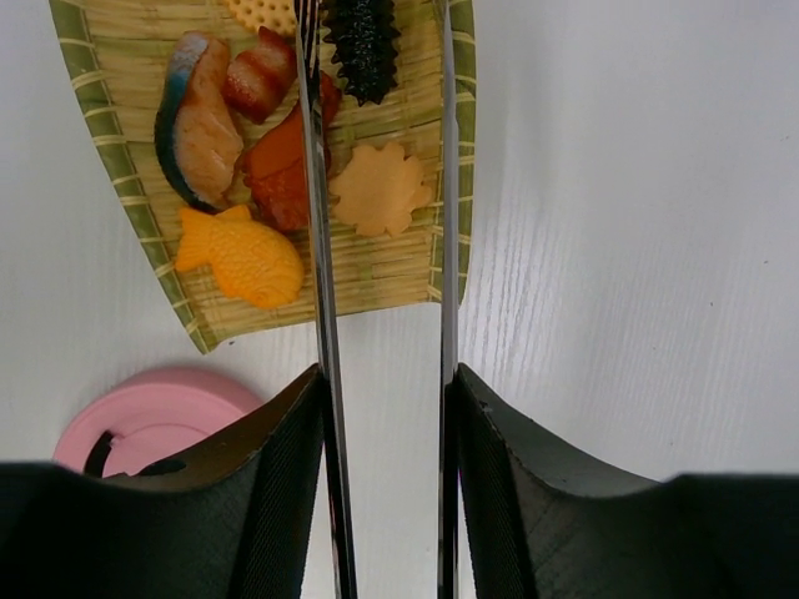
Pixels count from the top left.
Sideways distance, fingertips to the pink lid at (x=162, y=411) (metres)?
0.115 metres left or so.
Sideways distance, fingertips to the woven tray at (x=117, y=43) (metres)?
0.116 metres left or so.
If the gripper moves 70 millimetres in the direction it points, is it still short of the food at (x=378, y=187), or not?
Yes.
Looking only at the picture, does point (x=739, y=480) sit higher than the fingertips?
No.
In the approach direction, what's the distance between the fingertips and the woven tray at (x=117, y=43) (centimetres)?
13.8 centimetres forward.
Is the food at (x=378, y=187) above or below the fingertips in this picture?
In the picture, the food at (x=378, y=187) is above the fingertips.
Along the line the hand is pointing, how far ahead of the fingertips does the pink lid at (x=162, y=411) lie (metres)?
0.036 metres more.
